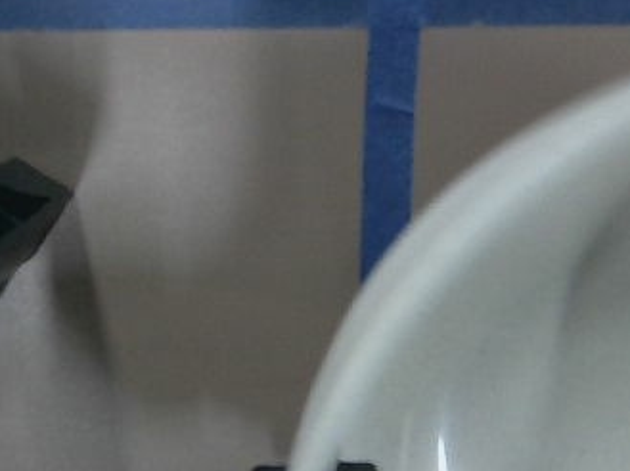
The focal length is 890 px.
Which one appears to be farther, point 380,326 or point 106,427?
point 106,427

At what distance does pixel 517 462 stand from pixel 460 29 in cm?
8.2

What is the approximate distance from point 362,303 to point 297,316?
1.3 centimetres

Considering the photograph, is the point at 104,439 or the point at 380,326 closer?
the point at 380,326

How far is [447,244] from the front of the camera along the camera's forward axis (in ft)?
0.53

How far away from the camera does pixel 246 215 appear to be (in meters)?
0.17

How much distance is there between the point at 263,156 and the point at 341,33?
28 mm

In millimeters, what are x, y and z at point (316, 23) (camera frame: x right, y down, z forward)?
(0, -40, 169)

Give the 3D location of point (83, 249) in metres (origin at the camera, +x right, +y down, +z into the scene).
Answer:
(-0.046, 0.003, 0.173)

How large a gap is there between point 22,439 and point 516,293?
0.10 m

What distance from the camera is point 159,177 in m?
0.17

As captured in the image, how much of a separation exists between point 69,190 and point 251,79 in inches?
1.64

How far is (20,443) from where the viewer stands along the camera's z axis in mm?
180

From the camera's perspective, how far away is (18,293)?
174 millimetres

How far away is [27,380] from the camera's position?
6.99 inches

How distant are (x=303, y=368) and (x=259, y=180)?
39mm

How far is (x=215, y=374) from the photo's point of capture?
0.18 meters

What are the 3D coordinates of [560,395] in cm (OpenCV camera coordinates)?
(4.4, 2.9, 16.8)

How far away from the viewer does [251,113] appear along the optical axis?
0.17 m

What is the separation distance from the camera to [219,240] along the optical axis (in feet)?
0.57
